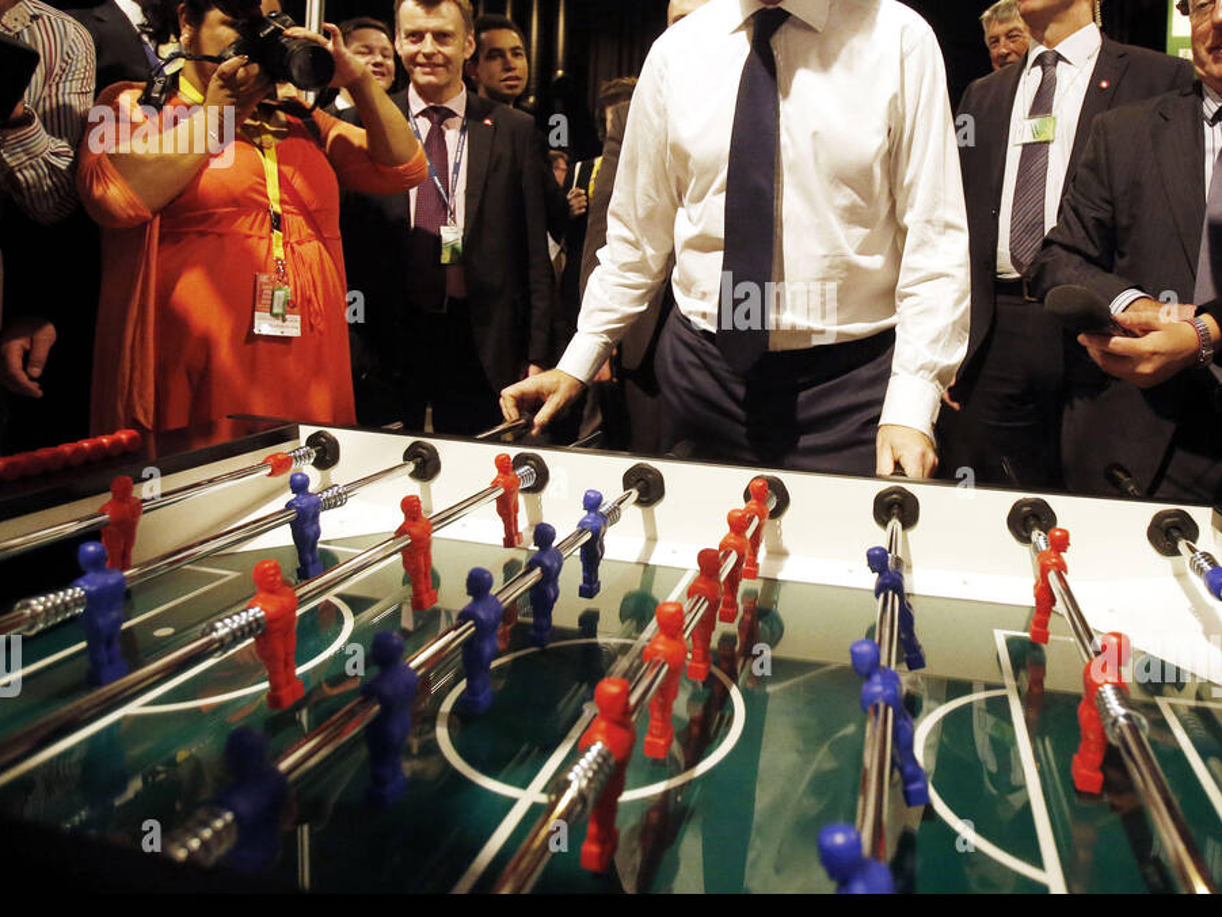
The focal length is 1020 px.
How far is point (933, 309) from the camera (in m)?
1.19
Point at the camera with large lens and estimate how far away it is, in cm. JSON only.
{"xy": [252, 16], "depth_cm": 134.9}
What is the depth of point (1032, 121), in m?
1.94
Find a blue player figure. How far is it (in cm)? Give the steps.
Pixel: (388, 716)
Edge pixels: (385, 805), (393, 632)
Span in pixels = √((393 - 385)² + (805 - 632)²) = 173 px
True span ≈ 10.6 cm
Depth = focal length × true span / span in pixels = 1020 × 10.6 / 173 = 62.5 cm
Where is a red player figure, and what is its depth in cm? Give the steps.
Pixel: (621, 749)
Edge pixels: (598, 872), (616, 676)
Span in pixels = √((616 - 598)² + (872 - 676)²) = 197 px
True span ≈ 11.5 cm
Depth = focal length × true span / span in pixels = 1020 × 11.5 / 197 = 59.5 cm
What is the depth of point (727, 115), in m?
1.28
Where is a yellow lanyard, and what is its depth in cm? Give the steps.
Pixel: (269, 167)
Edge pixels: (186, 79), (285, 281)
Span in pixels = √((285 - 186)² + (281 - 79)²) = 225 px
True span ≈ 33.1 cm
Depth = focal length × true span / span in pixels = 1020 × 33.1 / 225 = 150.1 cm
